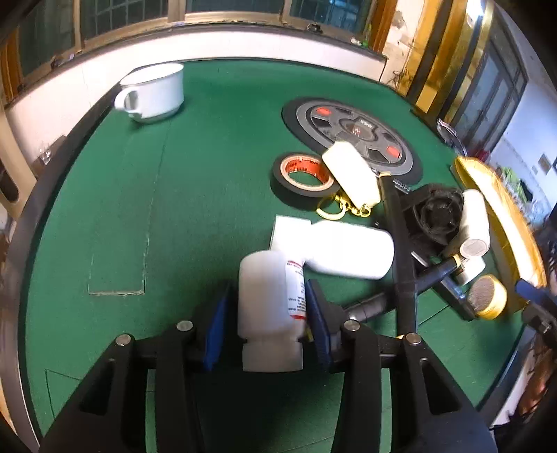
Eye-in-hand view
> Treating the image as a 2D array with row 0 at the bottom, is the white mug in a lower-numbered row than the small white bottle at (x=268, y=307)?
no
> Which horizontal direction in the camera image points from the white mug toward the small white bottle at (x=268, y=307): left or right?
right
> Trimming the picture from its right side, which would disappear sooner: the white mug or the bigger white bottle at (x=348, y=249)?
the bigger white bottle
> Would pulling the black folding stand at (x=400, y=237) to the left bring it closer to the centre of the photo?
yes
